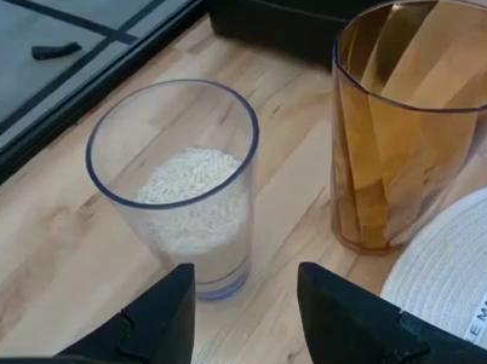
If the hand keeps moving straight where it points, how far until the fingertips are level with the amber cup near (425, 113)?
7.7 centimetres
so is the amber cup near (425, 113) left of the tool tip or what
no
